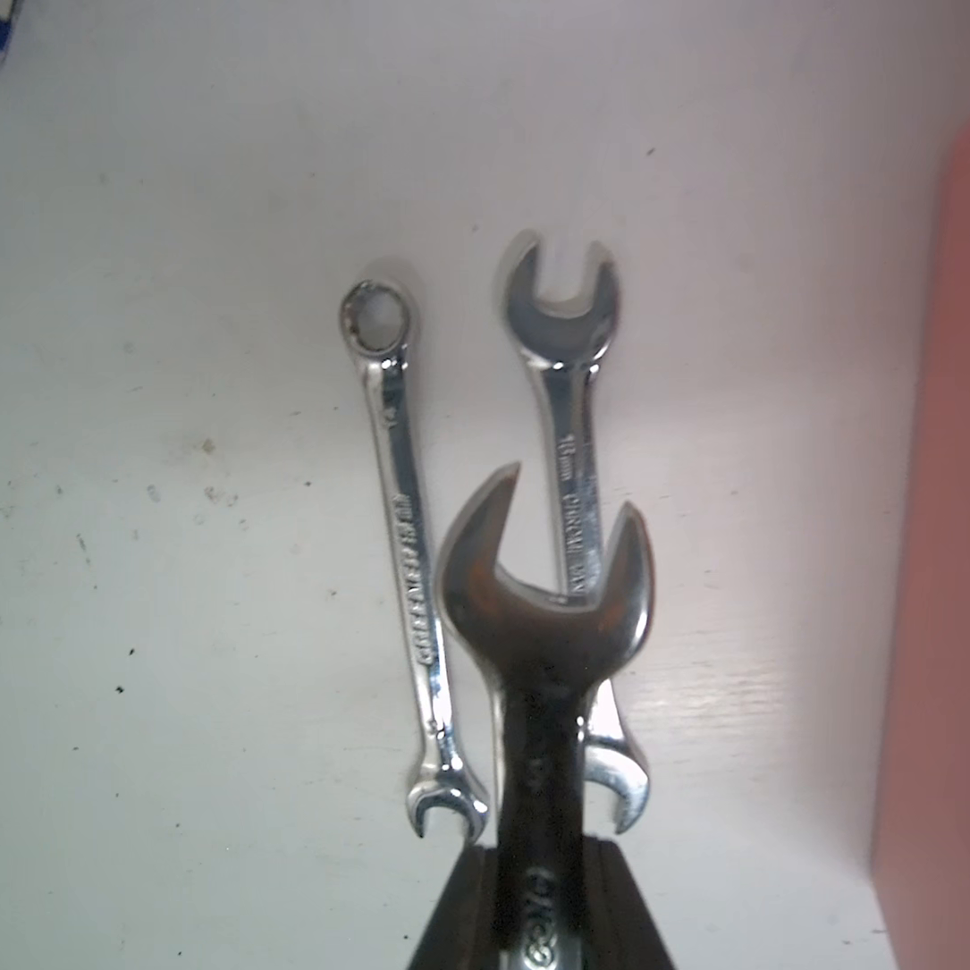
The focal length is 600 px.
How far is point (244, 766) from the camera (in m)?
0.225
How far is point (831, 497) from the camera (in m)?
0.169
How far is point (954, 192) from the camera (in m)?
0.144
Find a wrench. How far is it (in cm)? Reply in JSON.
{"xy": [443, 784], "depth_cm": 21.2}
